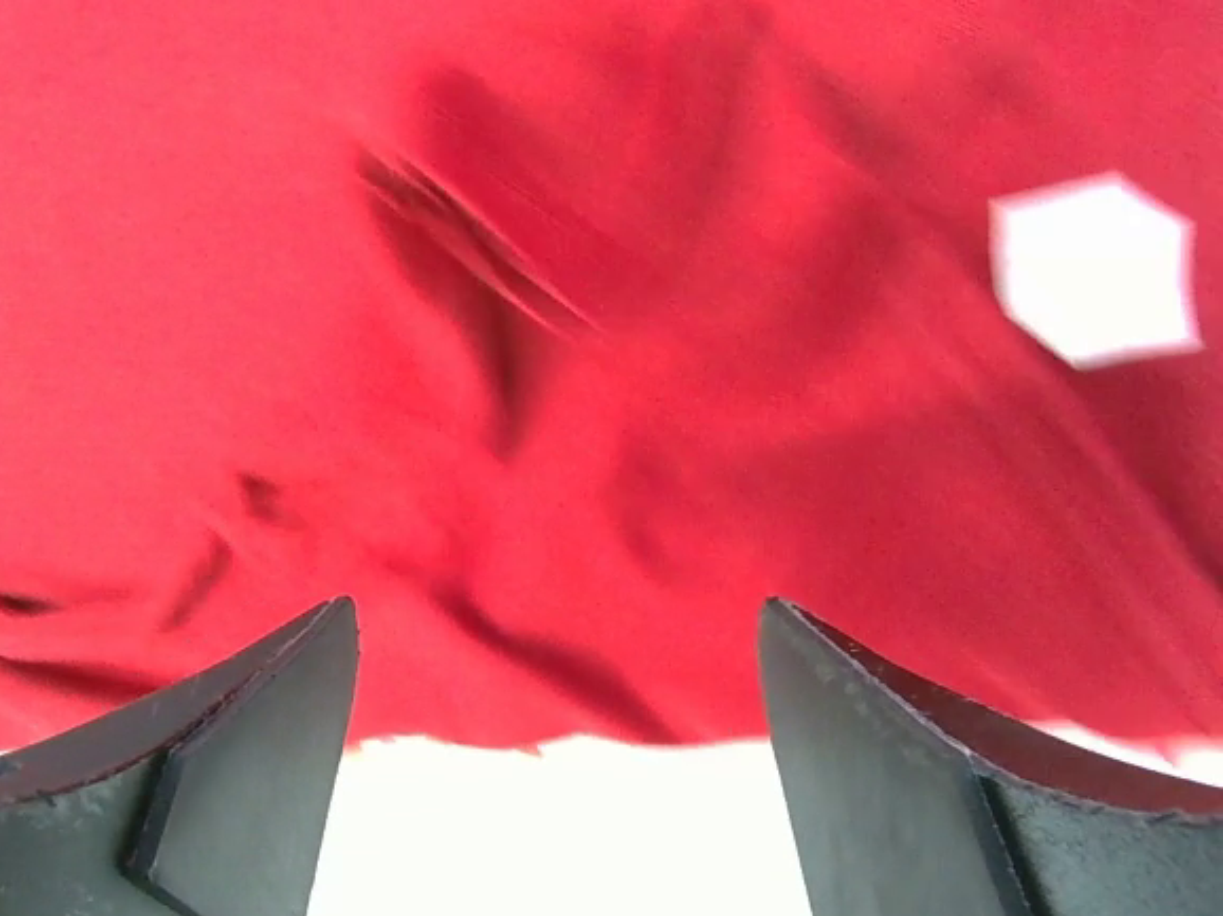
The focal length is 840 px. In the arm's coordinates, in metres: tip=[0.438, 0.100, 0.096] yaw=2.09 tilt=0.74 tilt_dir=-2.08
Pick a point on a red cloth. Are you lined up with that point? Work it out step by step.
Red cloth: pixel (568, 328)
Going straight down, the gripper lands at: (684, 519)
Gap right in the picture ≈ -0.033 m
Gap up in the picture ≈ 0.048 m
Picture right, in the arm's axes = (cos(yaw), sin(yaw)) = (cos(2.09), sin(2.09)) = (-0.496, 0.868)
Picture up, in the arm's axes = (-sin(yaw), cos(yaw)) = (-0.868, -0.496)
Move = gap right * picture right + gap up * picture up = -0.033 * (-0.496, 0.868) + 0.048 * (-0.868, -0.496) = (-0.025, -0.052) m
New position = tip + move = (0.438, 0.100) + (-0.025, -0.052) = (0.413, 0.048) m
Distance to move = sqrt((-0.025)^2 + (-0.052)^2) = 0.058 m
Lined up (within 0.02 m)? 0.058 >= 0.02, so no
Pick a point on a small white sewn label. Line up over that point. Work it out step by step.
Small white sewn label: pixel (1088, 252)
Going straight down, the gripper lands at: (684, 519)
Gap right in the picture ≈ 0.082 m
Gap up in the picture ≈ 0.066 m
Picture right, in the arm's axes = (cos(yaw), sin(yaw)) = (cos(2.09), sin(2.09)) = (-0.496, 0.868)
Picture up, in the arm's axes = (-sin(yaw), cos(yaw)) = (-0.868, -0.496)
Move = gap right * picture right + gap up * picture up = 0.082 * (-0.496, 0.868) + 0.066 * (-0.868, -0.496) = (-0.098, 0.038) m
New position = tip + move = (0.438, 0.100) + (-0.098, 0.038) = (0.340, 0.138) m
Distance to move = sqrt((-0.098)^2 + 0.038^2) = 0.105 m
Already lined up (within 0.02 m)? 0.105 >= 0.02, so no
